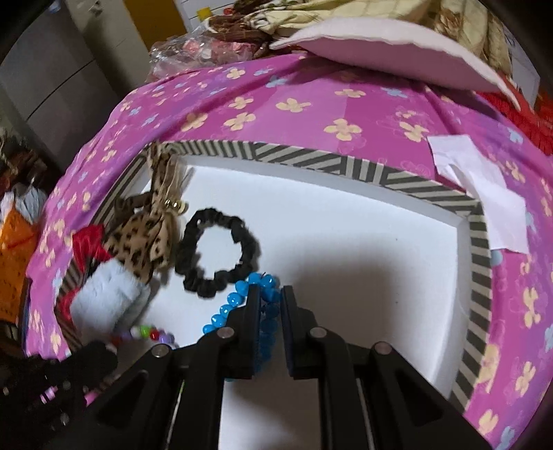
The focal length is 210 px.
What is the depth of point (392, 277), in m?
0.120
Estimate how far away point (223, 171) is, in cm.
19.7
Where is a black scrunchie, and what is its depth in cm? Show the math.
Position in the image: (206, 217)
Opposite edges: (201, 297), (230, 216)
Span in the image = sqrt((230 - 201)^2 + (297 - 216)^2) = 86 px
Actual span: about 6.2 cm
Depth = focal length * actual span / span in the image = 210 * 6.2 / 86 = 15.1 cm
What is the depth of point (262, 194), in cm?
17.3
